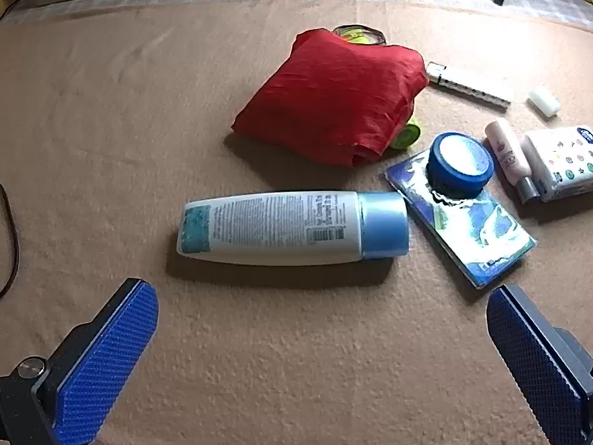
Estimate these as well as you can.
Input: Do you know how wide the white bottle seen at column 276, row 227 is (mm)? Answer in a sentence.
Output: The true width of the white bottle seen at column 276, row 227 is 45 mm.
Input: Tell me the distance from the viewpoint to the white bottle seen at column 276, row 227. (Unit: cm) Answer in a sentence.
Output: In this image, the depth of the white bottle seen at column 276, row 227 is roughly 23.3 cm.
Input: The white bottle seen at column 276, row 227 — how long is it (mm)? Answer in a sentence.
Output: The estimate for the length of the white bottle seen at column 276, row 227 is 142 mm.
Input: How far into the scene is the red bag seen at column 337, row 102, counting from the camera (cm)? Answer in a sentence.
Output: From where the picture was taken, the red bag seen at column 337, row 102 is about 26.4 cm away.
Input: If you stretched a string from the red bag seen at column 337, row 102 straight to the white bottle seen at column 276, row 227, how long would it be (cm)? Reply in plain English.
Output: Straight-line distance, the red bag seen at column 337, row 102 to the white bottle seen at column 276, row 227: 9.2 cm.
